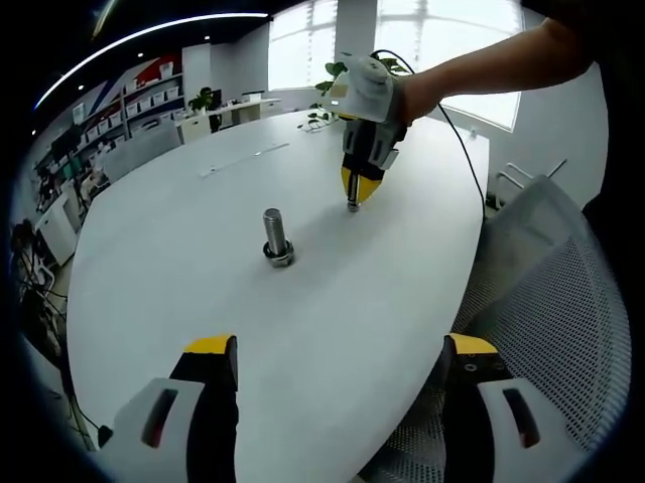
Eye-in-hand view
[request] When you look at this photo, can you tell me which of the two, the surface at (x=299, y=133) or the surface at (x=487, y=260), is positioned farther away from the camera that took it?
[reply] The surface at (x=299, y=133).
[request] how far is it the surface at (x=419, y=316) to the surface at (x=195, y=128)
[reply] About 264.9 cm.
[request] Guess how far the surface at (x=419, y=316) is from the lens.
[reply] About 19.7 cm.
[request] Please report the distance between the lens and the surface at (x=330, y=99).
[reply] About 19.0 cm.
[request] Which sits in front relative to the camera, the surface at (x=195, y=128) or the surface at (x=258, y=277)?
[reply] The surface at (x=258, y=277).
[request] Please determine how far apart the surface at (x=258, y=277) and the surface at (x=487, y=260) are.
[reply] About 31.3 cm.
[request] is the camera less than 30 cm away from the surface at (x=330, y=400)
(yes/no)
[reply] Yes.
